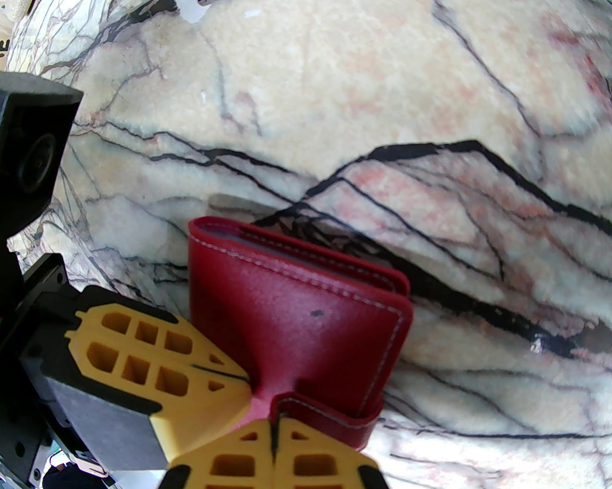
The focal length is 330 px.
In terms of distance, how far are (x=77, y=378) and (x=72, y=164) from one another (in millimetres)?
160

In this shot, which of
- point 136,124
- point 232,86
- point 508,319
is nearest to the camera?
point 508,319

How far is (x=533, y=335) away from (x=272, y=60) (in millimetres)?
114

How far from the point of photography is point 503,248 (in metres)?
0.07

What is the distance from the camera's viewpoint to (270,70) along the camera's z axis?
9.0 centimetres

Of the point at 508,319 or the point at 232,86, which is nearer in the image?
the point at 508,319

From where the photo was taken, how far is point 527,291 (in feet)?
0.23

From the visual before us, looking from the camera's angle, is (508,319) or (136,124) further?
(136,124)

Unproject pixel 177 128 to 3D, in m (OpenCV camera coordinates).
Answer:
(-0.049, -0.045, 0.113)

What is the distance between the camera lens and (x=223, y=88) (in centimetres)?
9.9

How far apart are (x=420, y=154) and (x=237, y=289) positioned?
0.06 m

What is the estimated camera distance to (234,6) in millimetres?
88

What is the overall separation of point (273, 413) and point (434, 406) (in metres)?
0.05

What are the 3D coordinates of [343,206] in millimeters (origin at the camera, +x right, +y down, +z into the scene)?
(11, -11, 91)

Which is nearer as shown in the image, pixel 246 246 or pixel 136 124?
pixel 246 246

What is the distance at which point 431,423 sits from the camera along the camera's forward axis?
0.307 ft

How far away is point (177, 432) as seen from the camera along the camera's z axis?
0.08 meters

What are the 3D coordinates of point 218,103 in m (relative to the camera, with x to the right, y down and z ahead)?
(-0.029, -0.049, 0.101)

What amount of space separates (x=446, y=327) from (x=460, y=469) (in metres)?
0.07

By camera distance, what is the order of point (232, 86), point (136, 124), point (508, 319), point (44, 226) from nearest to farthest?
point (508, 319) → point (232, 86) → point (136, 124) → point (44, 226)

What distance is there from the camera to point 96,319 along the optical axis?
9.0cm

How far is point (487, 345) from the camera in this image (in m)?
0.08

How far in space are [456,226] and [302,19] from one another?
0.07 m
